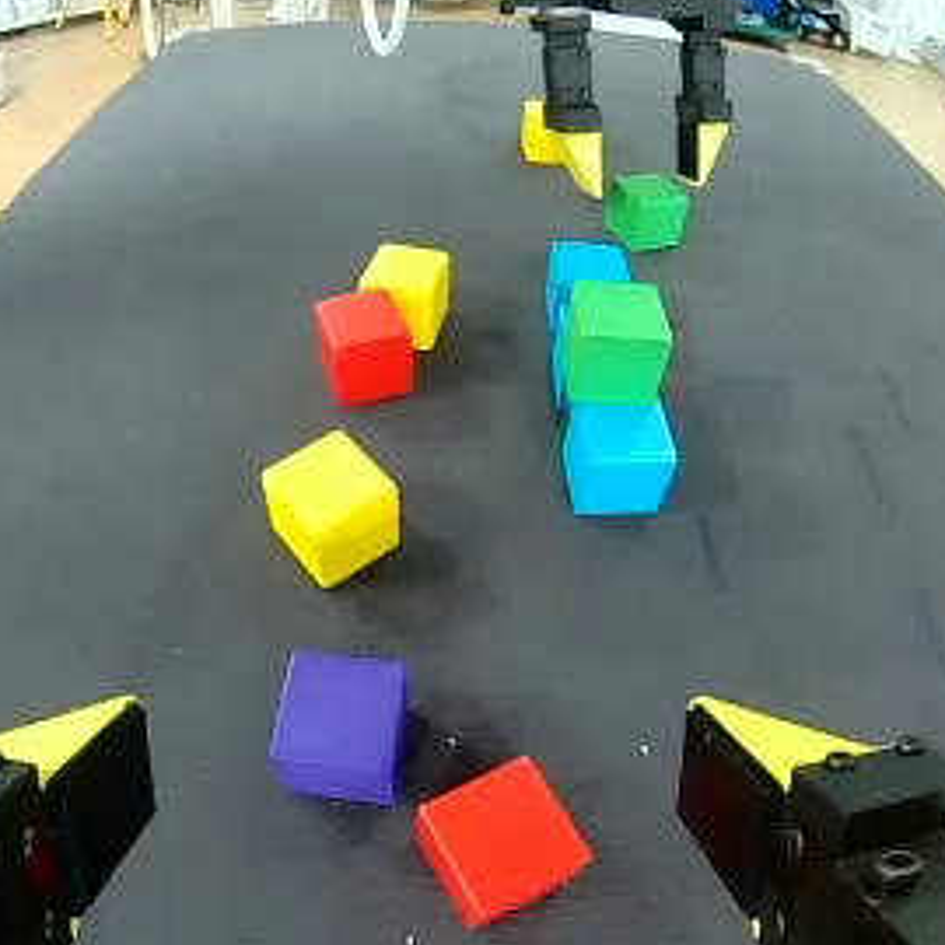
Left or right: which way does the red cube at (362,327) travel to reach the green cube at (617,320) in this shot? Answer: right
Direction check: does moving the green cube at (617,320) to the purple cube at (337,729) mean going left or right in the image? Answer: left
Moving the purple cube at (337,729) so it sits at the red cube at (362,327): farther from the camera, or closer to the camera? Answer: farther
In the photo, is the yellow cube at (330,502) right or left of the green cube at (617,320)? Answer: left
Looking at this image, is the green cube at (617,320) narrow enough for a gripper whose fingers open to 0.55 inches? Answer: No
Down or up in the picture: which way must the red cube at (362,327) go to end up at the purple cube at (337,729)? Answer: down
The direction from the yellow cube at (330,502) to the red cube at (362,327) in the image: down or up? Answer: up
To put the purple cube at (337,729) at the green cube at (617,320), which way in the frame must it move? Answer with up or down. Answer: up
